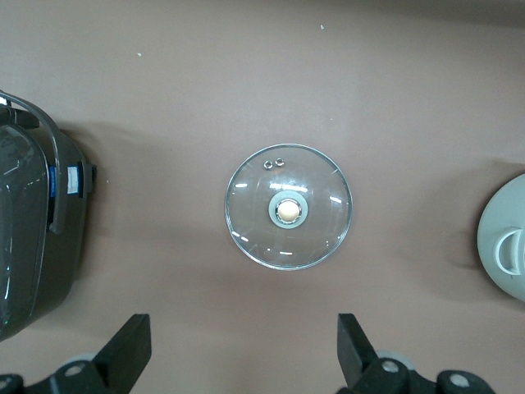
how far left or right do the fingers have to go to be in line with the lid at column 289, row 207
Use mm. 54 millimeters to the right to line up with the lid at column 289, row 207.
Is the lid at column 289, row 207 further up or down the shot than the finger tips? The lid at column 289, row 207 is further up in the shot.
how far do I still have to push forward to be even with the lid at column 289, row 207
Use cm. Around 42.5 centimeters to go.
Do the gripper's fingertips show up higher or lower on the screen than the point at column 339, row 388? The gripper's fingertips are higher in the shot.
